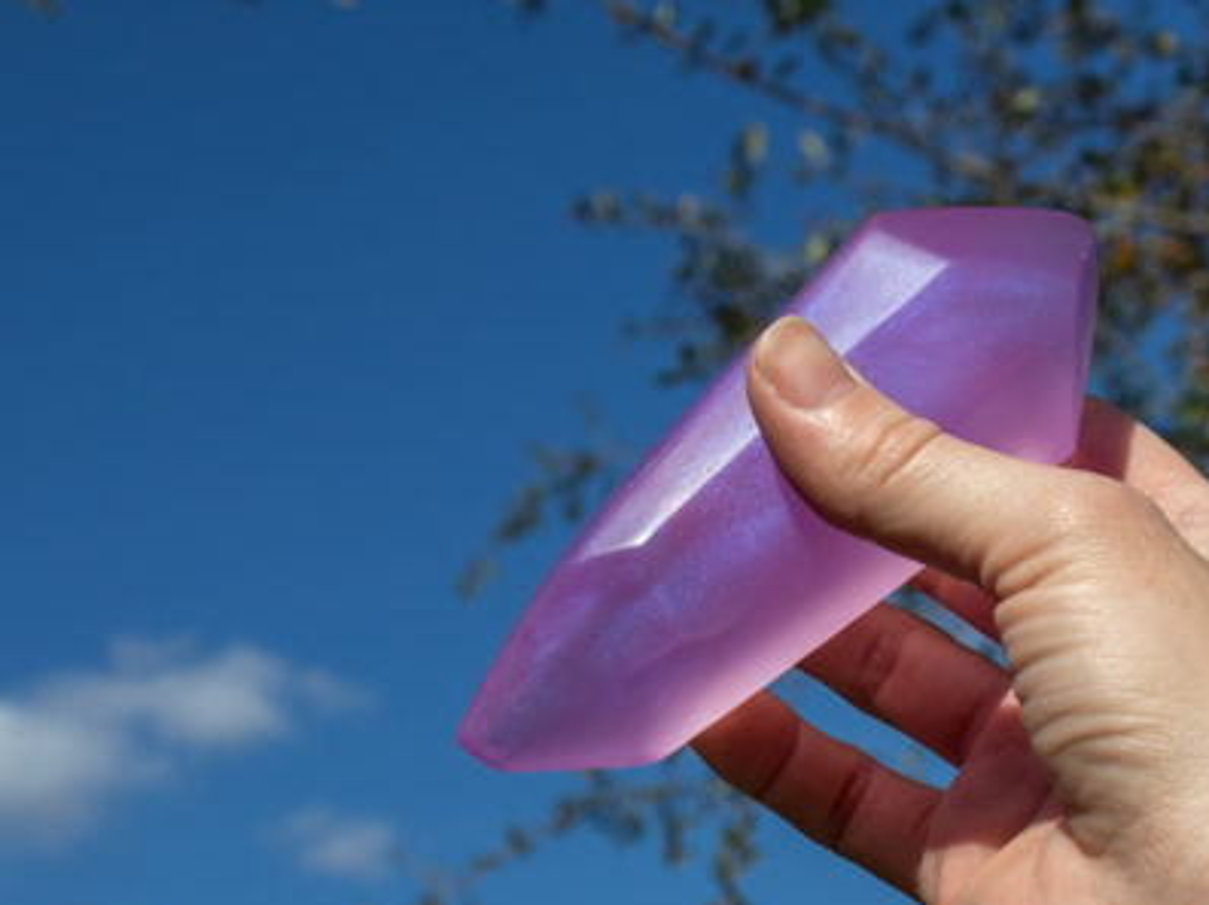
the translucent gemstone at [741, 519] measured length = 14.0 cm
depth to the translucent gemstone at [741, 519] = 49.6 cm
